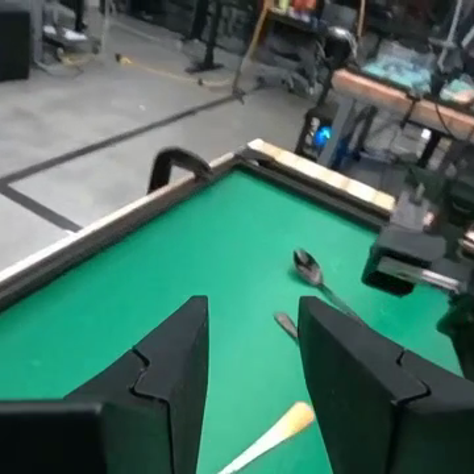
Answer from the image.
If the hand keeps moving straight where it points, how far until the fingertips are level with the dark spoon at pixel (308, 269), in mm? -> ~403 mm.
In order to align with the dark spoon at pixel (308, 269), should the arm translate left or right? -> Right.
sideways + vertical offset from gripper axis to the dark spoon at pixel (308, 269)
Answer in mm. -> 107 mm to the right, 164 mm down.
